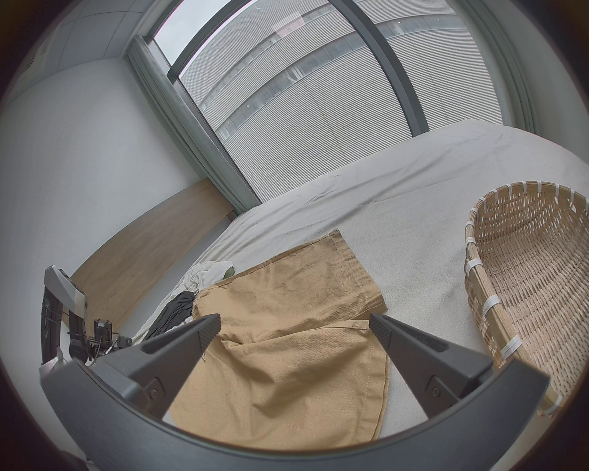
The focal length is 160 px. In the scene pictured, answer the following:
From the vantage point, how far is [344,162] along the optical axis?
41.43 inches

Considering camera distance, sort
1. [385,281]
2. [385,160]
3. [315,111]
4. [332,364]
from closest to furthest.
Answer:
[332,364]
[385,281]
[385,160]
[315,111]

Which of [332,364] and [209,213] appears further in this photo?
[209,213]

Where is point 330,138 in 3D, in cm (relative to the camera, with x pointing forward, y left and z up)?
(99.1, -26.0, 68.3)

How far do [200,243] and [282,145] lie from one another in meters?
0.99

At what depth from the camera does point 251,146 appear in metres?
1.19

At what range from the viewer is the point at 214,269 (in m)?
0.55

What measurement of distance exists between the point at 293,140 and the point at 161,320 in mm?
1297

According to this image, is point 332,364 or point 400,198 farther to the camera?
point 400,198

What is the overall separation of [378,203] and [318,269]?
0.768 feet

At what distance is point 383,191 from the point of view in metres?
0.40

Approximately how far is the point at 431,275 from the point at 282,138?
48.90 inches

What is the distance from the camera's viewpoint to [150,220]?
822 mm

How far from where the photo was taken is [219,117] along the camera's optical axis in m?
1.10

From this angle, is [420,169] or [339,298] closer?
[339,298]

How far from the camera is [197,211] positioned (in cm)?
113.8

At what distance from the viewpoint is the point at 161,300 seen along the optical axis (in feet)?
2.50

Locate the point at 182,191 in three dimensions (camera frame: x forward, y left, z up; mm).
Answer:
(1077, 884, 354)

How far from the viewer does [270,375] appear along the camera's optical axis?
0.483 ft

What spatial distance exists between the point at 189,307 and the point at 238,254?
27.9 centimetres

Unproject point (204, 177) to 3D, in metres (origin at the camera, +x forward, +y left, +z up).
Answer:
(1.286, 0.817, 0.541)

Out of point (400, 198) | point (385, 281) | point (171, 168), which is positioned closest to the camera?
point (385, 281)

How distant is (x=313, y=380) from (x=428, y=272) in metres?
0.20
